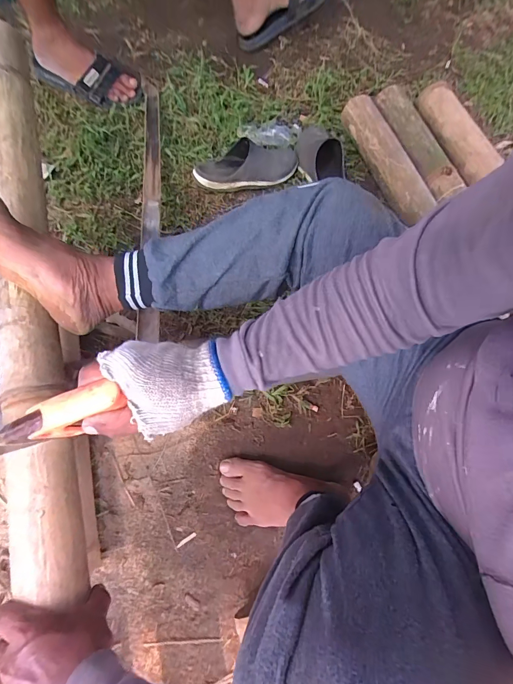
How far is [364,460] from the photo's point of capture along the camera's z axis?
2.042 feet

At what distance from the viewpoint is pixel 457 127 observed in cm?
87.9

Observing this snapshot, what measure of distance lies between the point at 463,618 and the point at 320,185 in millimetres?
458

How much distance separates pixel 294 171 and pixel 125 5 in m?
0.788

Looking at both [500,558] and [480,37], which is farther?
[480,37]

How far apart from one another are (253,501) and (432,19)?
152.6cm

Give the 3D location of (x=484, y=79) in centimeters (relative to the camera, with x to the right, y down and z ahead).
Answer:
(69.5, -80.3, 106.6)

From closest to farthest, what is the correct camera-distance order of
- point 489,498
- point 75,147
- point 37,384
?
point 489,498 < point 37,384 < point 75,147

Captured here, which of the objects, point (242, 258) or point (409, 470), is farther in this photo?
point (242, 258)

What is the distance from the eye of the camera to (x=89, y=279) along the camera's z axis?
483 mm

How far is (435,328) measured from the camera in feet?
1.015

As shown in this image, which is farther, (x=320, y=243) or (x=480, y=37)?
(x=480, y=37)

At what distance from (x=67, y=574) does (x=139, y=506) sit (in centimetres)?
20.4

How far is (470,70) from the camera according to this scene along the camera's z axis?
1.077 metres

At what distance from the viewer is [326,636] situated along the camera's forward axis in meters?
0.196

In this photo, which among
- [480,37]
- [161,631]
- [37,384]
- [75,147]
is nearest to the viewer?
[37,384]

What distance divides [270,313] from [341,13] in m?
1.284

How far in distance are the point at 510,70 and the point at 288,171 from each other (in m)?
0.862

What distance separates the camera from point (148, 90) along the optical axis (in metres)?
0.942

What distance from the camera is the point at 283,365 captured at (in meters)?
0.322

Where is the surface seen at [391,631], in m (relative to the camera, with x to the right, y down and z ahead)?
(0.077, 0.166, 0.200)

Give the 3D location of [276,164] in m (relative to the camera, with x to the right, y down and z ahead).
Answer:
(0.048, -0.437, 0.860)

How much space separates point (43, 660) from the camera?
12.53 inches
